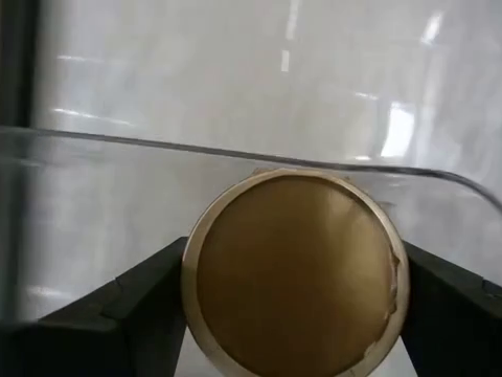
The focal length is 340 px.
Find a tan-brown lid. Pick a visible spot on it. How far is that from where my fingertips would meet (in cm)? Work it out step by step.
Where the fingertips would meet: at (289, 251), depth ~ 11.0 cm
Tan-brown lid: at (295, 276), depth ~ 8.8 cm
Forward = object depth - fingertip depth = 8.8 - 11.0 = -2.2 cm
Right of the fingertips ~ 0.0 cm
Down from the fingertips ~ 0.3 cm
Distance = sqrt(forward**2 + right**2 + down**2) = sqrt((-2.2)**2 + 0.0**2 + 0.3**2) = 2.2 cm
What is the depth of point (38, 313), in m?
0.24
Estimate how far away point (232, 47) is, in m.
0.21
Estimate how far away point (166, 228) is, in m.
0.22
